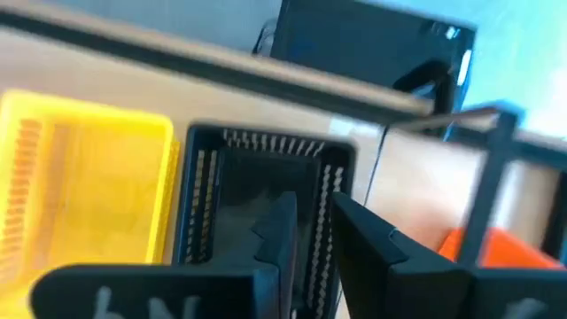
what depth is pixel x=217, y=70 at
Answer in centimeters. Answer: About 28 cm
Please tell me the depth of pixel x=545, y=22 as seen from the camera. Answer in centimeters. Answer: About 111 cm
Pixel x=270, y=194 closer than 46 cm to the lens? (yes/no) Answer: Yes
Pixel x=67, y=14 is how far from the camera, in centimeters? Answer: About 28 cm
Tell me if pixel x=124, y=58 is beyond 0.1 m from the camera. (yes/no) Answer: Yes
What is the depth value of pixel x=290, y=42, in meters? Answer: About 0.63 m
